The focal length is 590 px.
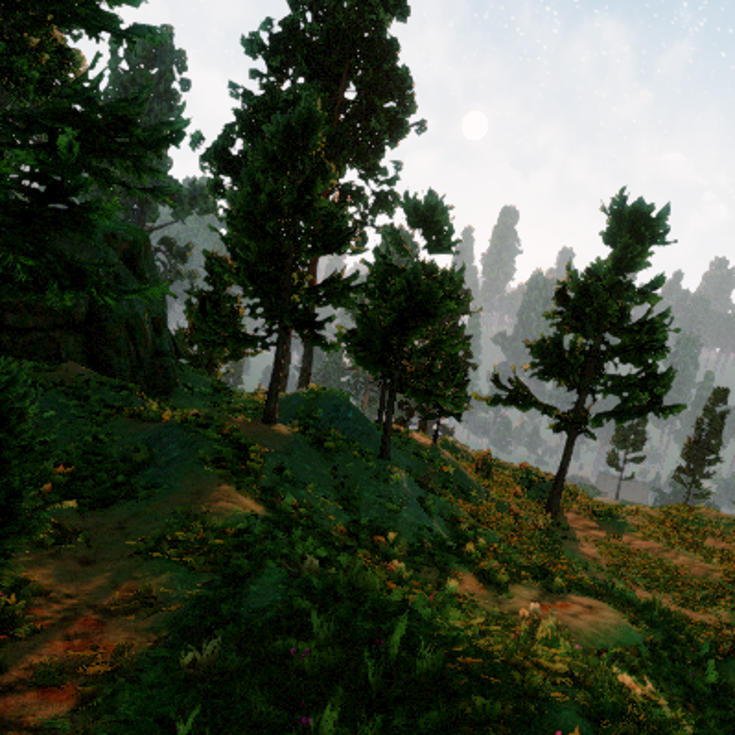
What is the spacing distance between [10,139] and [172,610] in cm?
688

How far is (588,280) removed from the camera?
18.8m

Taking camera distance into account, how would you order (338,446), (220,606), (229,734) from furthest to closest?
(338,446) > (220,606) > (229,734)

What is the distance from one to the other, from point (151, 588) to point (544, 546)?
12.9m

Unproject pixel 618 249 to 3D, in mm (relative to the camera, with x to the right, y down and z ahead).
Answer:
(8269, -3768, 19473)

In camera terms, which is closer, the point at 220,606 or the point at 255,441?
the point at 220,606

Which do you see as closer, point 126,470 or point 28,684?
point 28,684

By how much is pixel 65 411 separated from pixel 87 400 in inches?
21.9

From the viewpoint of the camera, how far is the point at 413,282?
13.0m

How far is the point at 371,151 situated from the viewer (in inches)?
1233

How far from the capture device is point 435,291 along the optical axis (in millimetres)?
13044

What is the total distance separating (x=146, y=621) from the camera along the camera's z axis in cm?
593

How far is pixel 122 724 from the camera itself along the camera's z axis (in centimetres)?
417

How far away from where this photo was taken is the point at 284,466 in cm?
1111

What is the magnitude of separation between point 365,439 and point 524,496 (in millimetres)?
7748

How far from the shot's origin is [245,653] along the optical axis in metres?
4.96

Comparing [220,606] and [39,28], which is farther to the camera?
[39,28]

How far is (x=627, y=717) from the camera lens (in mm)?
3911

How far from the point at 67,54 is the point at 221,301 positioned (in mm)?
14541

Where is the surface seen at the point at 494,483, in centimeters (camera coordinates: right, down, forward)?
(479, 442, 2141)

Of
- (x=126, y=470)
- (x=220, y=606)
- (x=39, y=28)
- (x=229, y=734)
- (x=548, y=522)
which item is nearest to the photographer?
(x=229, y=734)

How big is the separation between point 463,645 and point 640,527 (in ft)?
65.0

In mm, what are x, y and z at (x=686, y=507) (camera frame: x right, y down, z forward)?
(14317, 6297, 24694)
